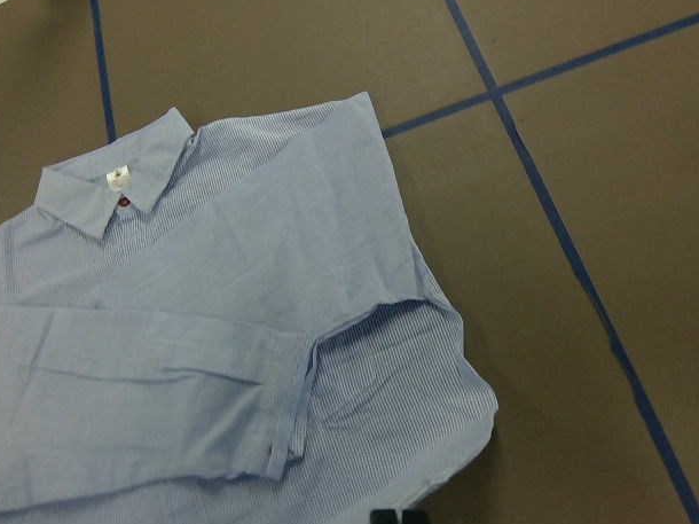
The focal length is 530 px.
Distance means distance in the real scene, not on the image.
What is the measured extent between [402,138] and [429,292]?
0.16 metres

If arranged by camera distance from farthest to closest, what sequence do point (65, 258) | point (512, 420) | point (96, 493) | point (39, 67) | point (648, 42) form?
point (39, 67), point (65, 258), point (648, 42), point (96, 493), point (512, 420)

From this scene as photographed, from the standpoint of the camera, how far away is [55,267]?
53.9cm

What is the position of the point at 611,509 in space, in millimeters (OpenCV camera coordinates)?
(188, 178, 381)

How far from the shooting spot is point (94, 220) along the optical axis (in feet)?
1.81

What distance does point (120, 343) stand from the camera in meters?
0.50

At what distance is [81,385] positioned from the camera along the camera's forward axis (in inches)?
19.31

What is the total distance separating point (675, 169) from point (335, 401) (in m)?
0.35

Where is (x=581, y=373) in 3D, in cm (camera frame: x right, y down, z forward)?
(18.1, 8.7, 41.3)

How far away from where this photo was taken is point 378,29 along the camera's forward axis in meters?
0.56

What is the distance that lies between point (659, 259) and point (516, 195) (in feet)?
0.41

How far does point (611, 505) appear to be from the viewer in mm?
381

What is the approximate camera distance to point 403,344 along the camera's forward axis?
0.45m

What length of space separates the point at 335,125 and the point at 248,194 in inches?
4.32

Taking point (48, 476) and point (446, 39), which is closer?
point (48, 476)

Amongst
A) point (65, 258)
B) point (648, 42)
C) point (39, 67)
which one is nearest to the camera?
point (648, 42)

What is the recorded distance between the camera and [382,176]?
498 mm

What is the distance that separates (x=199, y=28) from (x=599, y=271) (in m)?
0.51

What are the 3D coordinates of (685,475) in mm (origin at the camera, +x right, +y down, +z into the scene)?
(240, 153, 377)

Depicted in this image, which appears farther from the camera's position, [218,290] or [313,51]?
[313,51]

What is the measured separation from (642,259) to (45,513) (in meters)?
0.55

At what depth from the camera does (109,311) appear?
0.51 metres

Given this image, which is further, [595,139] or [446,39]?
[446,39]
